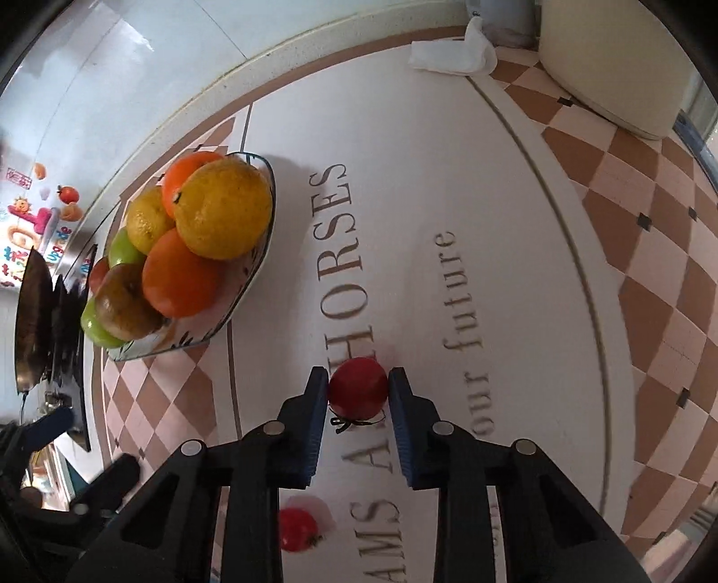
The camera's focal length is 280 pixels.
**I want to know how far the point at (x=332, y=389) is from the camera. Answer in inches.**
4.5

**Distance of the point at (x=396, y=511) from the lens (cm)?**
11.9

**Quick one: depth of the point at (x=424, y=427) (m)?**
0.077

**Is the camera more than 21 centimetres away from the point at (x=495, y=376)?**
no

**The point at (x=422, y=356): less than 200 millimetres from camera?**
yes

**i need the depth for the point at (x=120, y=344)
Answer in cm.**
19.6

